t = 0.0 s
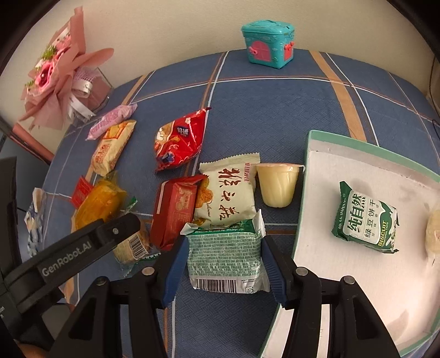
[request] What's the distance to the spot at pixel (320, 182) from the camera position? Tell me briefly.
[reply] It's roughly 14.7 cm from the lens.
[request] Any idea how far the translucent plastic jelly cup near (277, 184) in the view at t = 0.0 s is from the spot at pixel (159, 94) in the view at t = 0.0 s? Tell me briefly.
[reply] Straight line: 28.2 cm.
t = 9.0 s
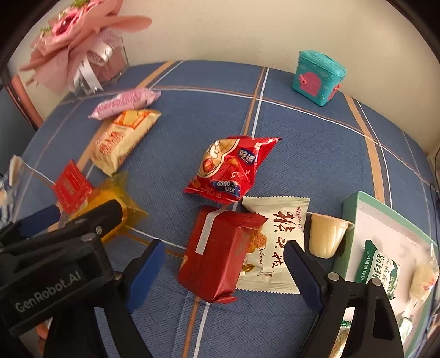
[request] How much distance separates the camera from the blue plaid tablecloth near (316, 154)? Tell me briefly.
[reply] Approximately 18.4 cm.
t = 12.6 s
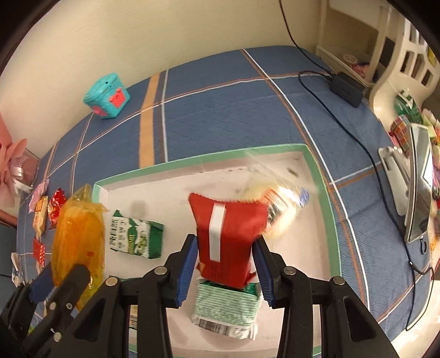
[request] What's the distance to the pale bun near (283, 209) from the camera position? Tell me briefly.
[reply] 13.1 cm from the camera.
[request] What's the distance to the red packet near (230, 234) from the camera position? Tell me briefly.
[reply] That's 10.9 cm.
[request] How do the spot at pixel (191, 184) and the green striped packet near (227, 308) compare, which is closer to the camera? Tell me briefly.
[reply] The green striped packet near (227, 308) is the nearer one.
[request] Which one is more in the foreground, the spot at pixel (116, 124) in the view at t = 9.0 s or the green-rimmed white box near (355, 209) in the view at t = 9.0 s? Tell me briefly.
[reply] Looks like the green-rimmed white box near (355, 209) in the view at t = 9.0 s.
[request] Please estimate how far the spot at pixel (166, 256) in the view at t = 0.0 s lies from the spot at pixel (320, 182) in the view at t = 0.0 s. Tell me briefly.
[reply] It's about 14.9 cm.
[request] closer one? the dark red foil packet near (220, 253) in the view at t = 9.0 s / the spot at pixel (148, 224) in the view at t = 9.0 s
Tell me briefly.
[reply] Looks like the dark red foil packet near (220, 253) in the view at t = 9.0 s.
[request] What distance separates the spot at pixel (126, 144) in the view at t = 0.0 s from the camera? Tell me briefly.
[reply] Estimated at 23.8 cm.
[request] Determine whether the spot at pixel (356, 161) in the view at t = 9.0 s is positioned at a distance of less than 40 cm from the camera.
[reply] yes
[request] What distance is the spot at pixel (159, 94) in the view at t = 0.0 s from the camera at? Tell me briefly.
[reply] About 26.8 cm.
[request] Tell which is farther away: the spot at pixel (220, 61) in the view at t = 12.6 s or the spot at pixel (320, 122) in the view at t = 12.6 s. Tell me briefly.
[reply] The spot at pixel (220, 61) in the view at t = 12.6 s is more distant.
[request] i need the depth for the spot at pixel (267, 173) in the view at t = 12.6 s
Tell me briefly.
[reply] I'd estimate 19.0 cm.
